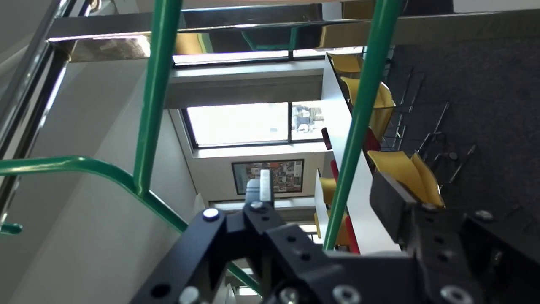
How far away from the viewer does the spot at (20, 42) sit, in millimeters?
1225 millimeters
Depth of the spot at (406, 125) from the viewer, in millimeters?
3053 millimeters
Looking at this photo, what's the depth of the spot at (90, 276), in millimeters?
2119 millimeters
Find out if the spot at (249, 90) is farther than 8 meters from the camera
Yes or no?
no
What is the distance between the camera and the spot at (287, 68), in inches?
153.5 inches
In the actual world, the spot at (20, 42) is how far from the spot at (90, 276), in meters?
1.666 meters
